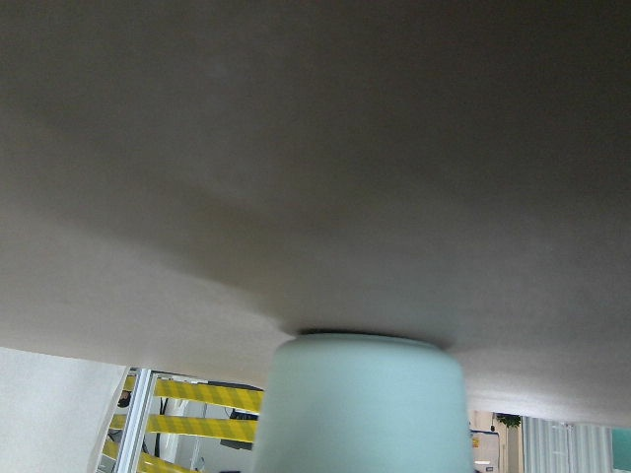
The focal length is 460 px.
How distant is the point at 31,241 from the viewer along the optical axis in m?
0.079

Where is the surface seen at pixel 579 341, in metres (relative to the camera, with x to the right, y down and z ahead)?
(0.059, 0.023, 0.102)

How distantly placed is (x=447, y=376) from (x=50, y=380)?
4.421 ft

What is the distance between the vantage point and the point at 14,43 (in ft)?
0.121

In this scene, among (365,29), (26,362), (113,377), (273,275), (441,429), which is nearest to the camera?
(365,29)

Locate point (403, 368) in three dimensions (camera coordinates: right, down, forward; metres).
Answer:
(0.020, 0.029, 0.103)

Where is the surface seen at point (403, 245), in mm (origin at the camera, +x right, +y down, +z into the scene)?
(11, 1, 58)

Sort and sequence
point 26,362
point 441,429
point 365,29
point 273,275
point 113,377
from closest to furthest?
1. point 365,29
2. point 273,275
3. point 441,429
4. point 26,362
5. point 113,377

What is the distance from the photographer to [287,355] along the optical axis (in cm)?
11.2

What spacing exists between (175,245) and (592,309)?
0.224 feet

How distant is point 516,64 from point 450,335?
0.091 m

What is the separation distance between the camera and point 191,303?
0.383 feet

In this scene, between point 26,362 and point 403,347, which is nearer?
point 403,347

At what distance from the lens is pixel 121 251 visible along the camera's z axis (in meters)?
0.078

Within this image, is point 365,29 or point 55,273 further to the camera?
point 55,273

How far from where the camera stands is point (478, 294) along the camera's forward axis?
2.97 inches

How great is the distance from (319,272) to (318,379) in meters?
0.037

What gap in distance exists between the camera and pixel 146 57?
0.038m

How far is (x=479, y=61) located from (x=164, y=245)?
53 mm

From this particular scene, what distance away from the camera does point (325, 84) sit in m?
0.039

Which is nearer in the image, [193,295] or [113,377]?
[193,295]

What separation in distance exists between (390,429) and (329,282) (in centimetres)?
3.7

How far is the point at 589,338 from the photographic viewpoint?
98 mm
